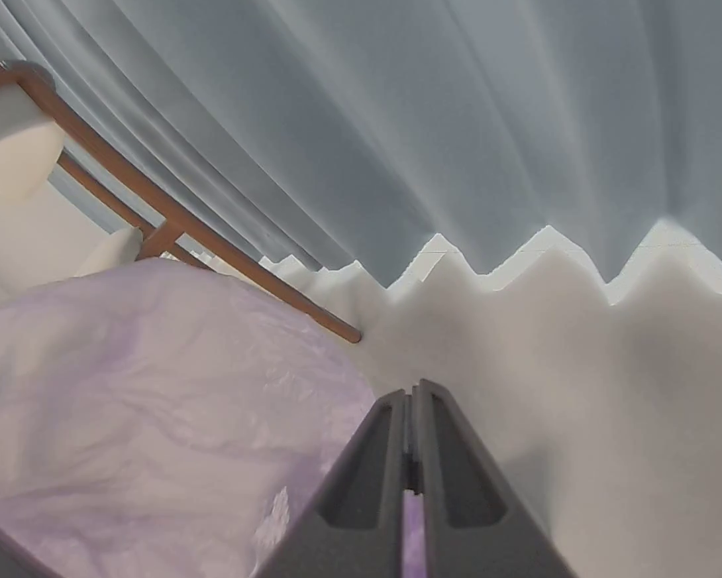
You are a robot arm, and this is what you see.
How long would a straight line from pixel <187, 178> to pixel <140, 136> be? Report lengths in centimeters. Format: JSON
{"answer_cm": 14.2}
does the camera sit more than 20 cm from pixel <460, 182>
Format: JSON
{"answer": true}
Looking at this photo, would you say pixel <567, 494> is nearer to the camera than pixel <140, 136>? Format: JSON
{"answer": true}
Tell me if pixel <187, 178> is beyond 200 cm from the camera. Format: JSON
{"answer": false}
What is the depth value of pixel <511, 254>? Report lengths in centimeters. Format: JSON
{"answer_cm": 52.2}
